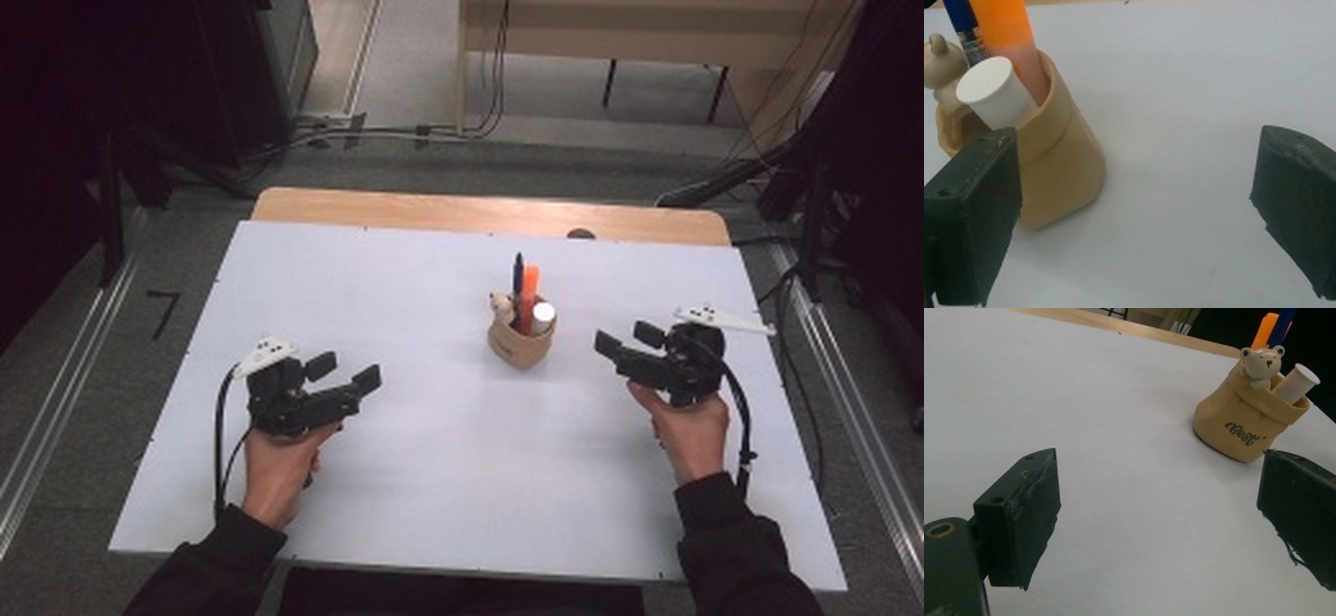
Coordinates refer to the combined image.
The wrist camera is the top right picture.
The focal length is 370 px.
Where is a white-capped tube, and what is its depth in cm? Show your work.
Pixel: (990, 92)
Edges: (972, 109), (1020, 81)
Size in the image = √((1020 − 972)² + (109 − 81)²) = 56 px
True size ≈ 2.3 cm
Distance = focal length × true size ÷ size in the image = 370 × 2.3 ÷ 56 = 15.2 cm
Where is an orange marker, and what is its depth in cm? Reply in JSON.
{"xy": [999, 22], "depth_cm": 17.5}
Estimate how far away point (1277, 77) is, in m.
0.24
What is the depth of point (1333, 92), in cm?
21.7
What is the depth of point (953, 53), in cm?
18.4
